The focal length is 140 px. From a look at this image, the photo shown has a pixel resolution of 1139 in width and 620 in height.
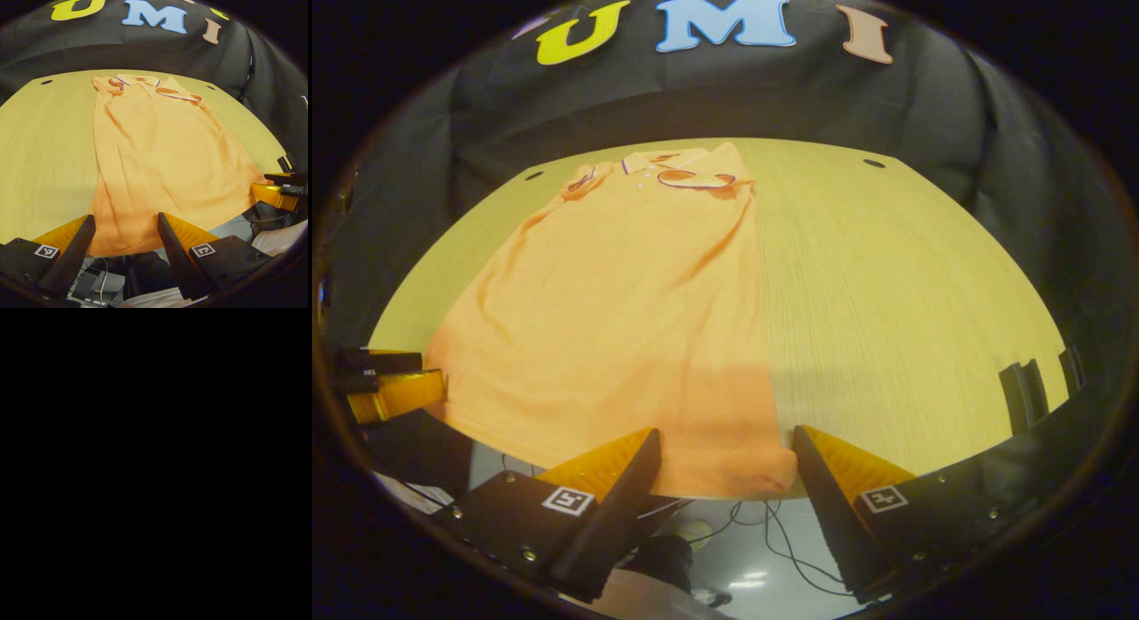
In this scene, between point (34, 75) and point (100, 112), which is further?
point (34, 75)

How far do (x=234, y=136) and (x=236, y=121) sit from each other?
18.6cm

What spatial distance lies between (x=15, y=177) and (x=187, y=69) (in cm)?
100.2

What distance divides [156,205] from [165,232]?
6.3cm

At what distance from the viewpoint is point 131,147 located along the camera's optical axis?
0.231 meters

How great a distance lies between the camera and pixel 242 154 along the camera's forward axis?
279 millimetres

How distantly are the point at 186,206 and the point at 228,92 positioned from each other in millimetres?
1154

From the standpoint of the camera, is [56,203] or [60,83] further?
[60,83]

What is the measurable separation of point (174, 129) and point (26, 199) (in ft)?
1.030

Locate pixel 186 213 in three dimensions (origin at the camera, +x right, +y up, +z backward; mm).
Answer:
(50, -93, -174)

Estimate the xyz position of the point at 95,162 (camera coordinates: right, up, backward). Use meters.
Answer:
(-0.090, -0.015, -0.198)

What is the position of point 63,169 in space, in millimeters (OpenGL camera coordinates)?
(-137, -26, -175)

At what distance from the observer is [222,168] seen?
0.806 ft

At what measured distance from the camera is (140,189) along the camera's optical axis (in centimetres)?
18.3

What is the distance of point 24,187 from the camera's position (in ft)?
0.432

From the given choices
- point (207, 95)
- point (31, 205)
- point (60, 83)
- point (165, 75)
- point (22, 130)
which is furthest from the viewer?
point (165, 75)

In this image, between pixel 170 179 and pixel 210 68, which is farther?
pixel 210 68

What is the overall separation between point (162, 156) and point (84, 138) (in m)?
0.146

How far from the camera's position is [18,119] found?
21.9 cm

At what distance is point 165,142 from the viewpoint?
259 mm

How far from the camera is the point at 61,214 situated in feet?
0.427

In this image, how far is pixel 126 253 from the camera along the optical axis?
12.0 cm

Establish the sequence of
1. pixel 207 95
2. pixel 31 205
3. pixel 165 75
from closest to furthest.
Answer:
1. pixel 31 205
2. pixel 207 95
3. pixel 165 75
